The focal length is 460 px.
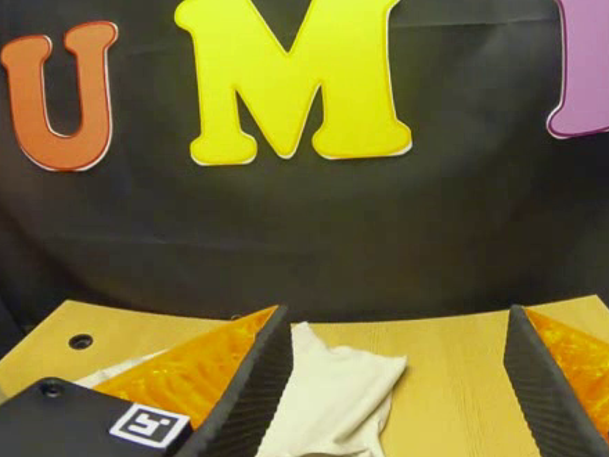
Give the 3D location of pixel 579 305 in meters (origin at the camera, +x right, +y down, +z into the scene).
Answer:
(0.482, 0.187, 0.691)

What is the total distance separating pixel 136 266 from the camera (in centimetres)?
84.2

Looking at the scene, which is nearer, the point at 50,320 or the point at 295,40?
the point at 295,40

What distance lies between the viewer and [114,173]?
0.747 meters

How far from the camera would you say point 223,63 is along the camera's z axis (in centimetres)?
61.9

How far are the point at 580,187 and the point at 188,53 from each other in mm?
681

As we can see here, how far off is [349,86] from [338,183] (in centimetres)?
16.8

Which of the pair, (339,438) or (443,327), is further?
(443,327)

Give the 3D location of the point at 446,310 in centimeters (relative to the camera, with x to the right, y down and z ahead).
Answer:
(25.3, 18.2, 78.5)

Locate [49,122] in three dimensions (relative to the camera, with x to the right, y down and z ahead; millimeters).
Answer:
(-501, -190, 729)

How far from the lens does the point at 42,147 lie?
2.491 feet

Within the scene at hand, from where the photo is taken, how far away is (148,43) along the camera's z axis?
2.056 ft

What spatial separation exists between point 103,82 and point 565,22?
0.762m

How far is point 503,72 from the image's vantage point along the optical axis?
551 mm

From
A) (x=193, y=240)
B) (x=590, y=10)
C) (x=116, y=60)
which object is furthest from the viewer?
(x=193, y=240)

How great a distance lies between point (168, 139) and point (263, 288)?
0.340 m

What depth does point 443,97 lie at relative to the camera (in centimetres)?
58.5

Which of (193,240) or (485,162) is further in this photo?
(193,240)

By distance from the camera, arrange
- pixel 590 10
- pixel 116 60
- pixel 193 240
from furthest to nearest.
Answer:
pixel 193 240, pixel 116 60, pixel 590 10

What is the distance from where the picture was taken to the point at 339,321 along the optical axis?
2.737ft

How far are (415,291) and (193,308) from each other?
0.432m

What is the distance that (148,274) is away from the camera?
0.845 m

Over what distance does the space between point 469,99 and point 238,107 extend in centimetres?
34.9
